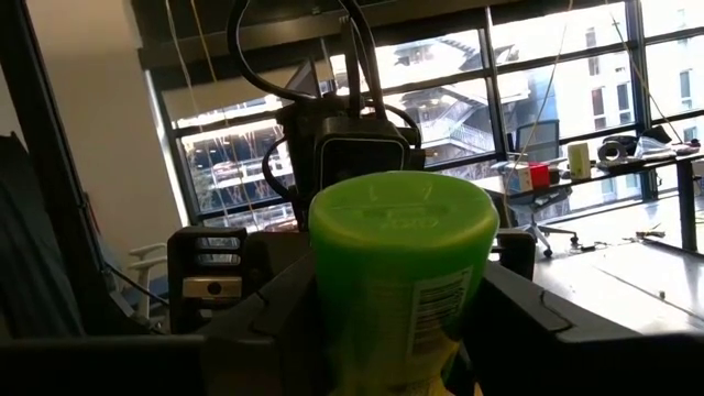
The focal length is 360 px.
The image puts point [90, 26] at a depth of 280.5 cm.
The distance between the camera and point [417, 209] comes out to 7.4 cm.
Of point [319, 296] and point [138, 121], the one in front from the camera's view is point [319, 296].
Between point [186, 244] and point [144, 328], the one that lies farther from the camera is point [144, 328].
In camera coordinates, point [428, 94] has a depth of 356.4 cm.
